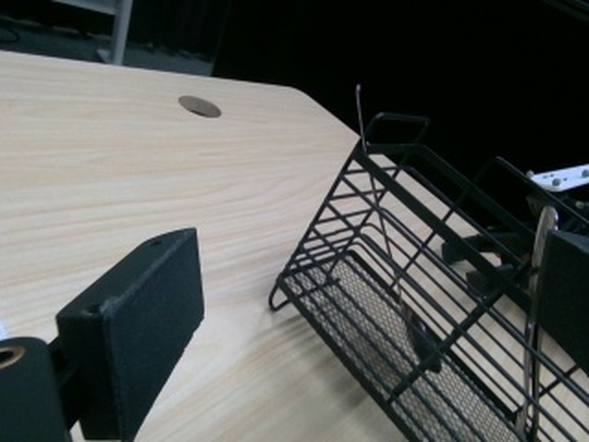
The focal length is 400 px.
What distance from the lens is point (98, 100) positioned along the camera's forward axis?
15.65 inches

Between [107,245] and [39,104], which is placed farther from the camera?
[39,104]

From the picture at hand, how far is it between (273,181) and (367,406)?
0.24 metres

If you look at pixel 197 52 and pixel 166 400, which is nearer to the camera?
pixel 166 400

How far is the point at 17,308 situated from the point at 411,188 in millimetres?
453

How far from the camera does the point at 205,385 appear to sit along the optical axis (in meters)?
0.21

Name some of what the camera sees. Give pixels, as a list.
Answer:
- basket (422, 277)

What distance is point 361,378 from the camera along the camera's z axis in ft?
0.72

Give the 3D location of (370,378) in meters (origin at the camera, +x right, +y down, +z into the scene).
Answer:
(0.048, 0.097, 0.243)

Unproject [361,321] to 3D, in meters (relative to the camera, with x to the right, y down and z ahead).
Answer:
(0.051, 0.075, 0.294)

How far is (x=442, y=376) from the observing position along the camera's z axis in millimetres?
276

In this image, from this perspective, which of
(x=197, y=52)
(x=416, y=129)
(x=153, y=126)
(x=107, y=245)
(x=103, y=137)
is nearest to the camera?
(x=107, y=245)

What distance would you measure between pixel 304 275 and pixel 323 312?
3.2 centimetres

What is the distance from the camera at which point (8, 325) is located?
203 millimetres

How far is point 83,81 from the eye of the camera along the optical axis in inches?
16.35

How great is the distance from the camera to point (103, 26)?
88.56 inches

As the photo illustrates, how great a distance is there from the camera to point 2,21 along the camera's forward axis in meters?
1.97

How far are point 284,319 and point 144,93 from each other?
31.3 cm
